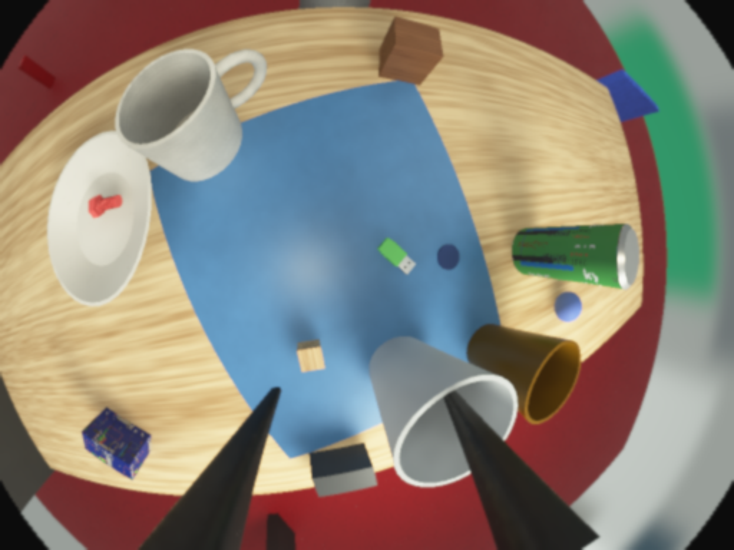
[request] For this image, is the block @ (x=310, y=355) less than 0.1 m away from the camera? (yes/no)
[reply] No.
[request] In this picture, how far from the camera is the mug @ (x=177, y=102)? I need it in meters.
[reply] 0.139 m.
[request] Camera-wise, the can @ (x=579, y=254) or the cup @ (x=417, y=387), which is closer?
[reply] The cup.
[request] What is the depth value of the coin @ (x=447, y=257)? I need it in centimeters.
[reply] 23.3 cm.
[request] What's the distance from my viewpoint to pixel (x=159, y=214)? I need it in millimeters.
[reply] 172 mm.
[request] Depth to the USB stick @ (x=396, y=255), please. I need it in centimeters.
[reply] 21.5 cm.
